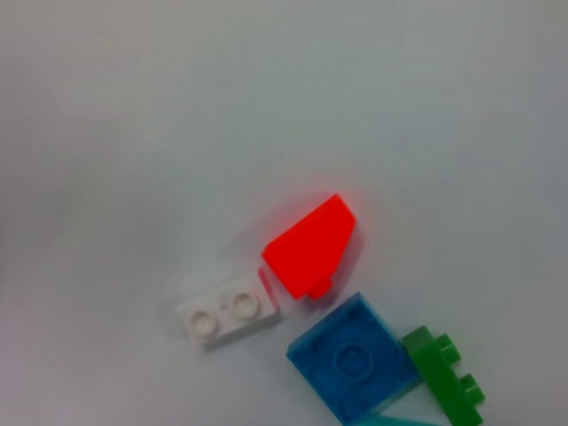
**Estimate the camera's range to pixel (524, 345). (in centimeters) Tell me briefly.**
Around 18.1 cm.

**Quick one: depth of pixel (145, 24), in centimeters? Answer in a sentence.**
I'd estimate 17.9 cm.

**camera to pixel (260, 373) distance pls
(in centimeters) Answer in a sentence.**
It's 19.1 cm away.

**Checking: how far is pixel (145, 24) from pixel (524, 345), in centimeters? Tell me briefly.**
About 16.4 cm, straight-line.

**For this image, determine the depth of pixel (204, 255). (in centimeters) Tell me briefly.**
Approximately 18.8 cm.

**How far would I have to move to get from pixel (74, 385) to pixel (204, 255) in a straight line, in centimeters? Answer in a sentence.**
It's about 6.9 cm.

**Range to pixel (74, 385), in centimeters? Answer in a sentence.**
It's about 19.9 cm away.

